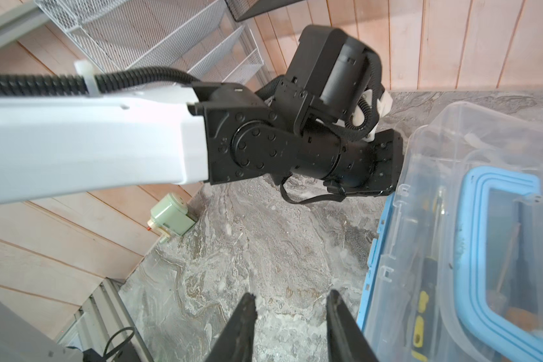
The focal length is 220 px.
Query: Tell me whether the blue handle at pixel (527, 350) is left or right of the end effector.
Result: The answer is right.
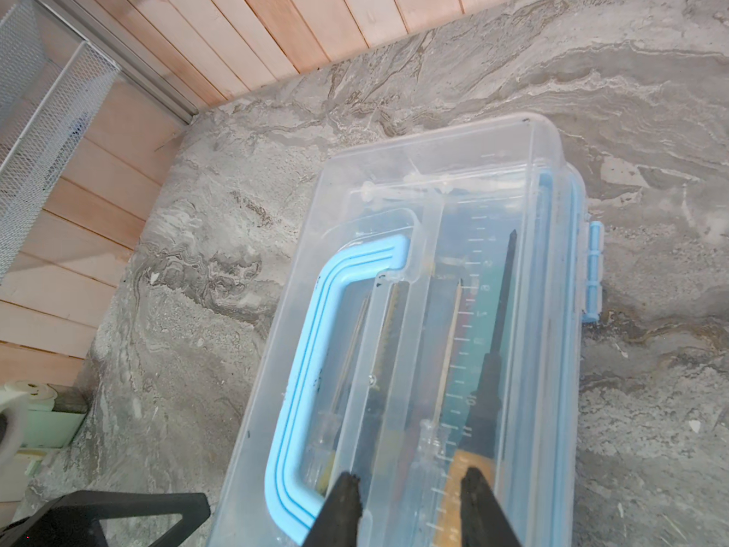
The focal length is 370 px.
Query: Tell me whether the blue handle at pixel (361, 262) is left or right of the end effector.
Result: The answer is left.
